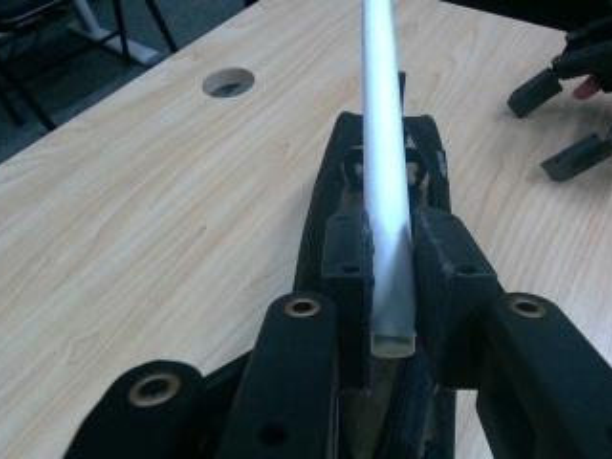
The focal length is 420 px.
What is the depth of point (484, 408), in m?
0.077
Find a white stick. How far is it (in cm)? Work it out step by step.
Position in the image: (387, 182)
Edges: (364, 179), (406, 177)
Span in pixels = √((406 - 364)² + (179 - 177)²) = 42 px
True span ≈ 1.2 cm
Depth = focal length × true span / span in pixels = 420 × 1.2 / 42 = 12.0 cm
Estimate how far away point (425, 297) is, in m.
0.089
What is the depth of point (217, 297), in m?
0.255
